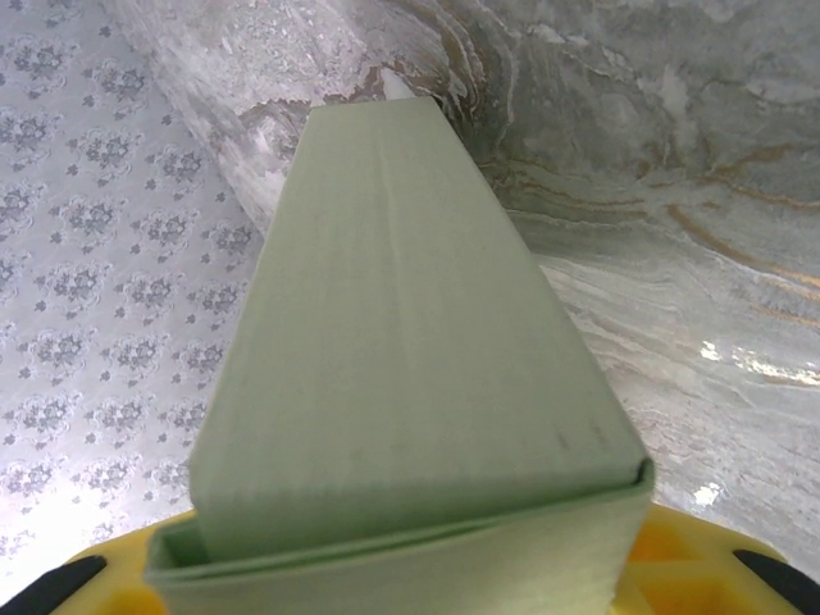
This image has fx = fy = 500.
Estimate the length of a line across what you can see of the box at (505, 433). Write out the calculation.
Actual size: about 5.4 cm
Opposite edges: (237, 333), (652, 488)
Size in the image = sqrt((652 - 237)^2 + (488 - 333)^2) = 443 px
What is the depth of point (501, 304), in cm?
7.3
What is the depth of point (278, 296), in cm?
7.7
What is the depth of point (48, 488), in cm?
64.1
